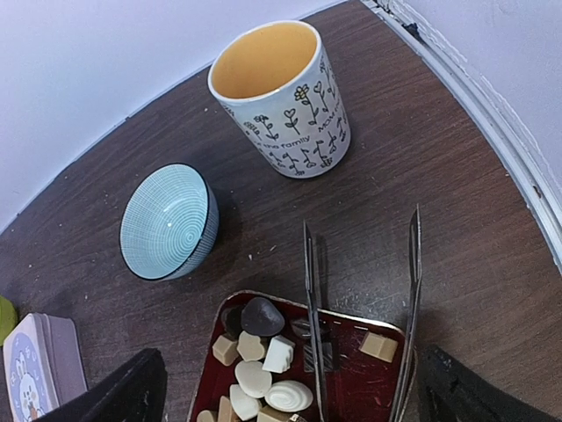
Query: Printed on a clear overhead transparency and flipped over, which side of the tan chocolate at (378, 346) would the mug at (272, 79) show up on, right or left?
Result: Right.
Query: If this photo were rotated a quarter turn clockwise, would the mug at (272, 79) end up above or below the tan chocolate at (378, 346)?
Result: Above.
